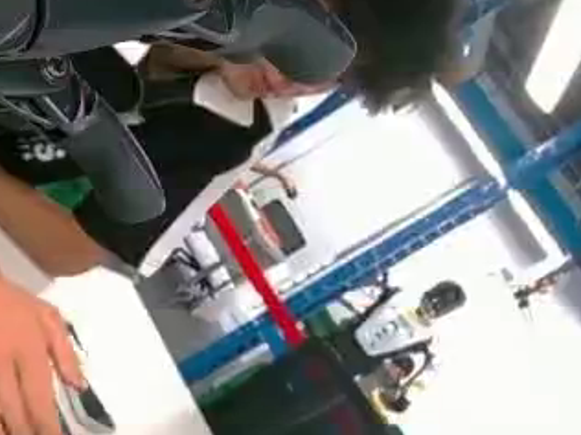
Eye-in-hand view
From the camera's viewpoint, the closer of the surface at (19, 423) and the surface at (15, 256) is the surface at (19, 423).
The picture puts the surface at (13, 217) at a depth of 76.6 cm.
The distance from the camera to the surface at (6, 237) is 77.7 cm.
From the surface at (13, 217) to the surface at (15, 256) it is 4.1 cm.
